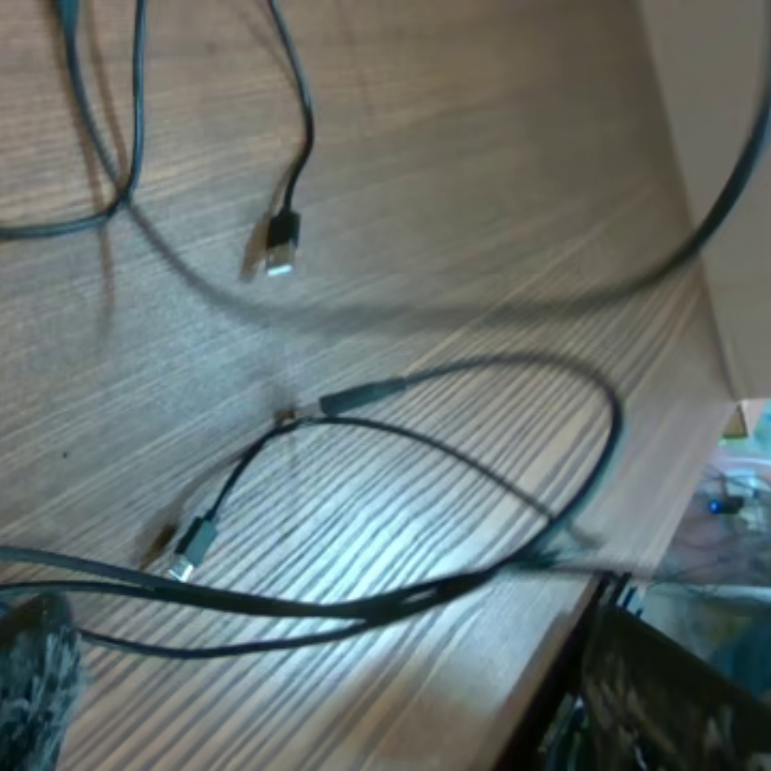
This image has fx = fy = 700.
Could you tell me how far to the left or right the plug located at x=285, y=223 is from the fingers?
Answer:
My estimate is 25 millimeters to the left.
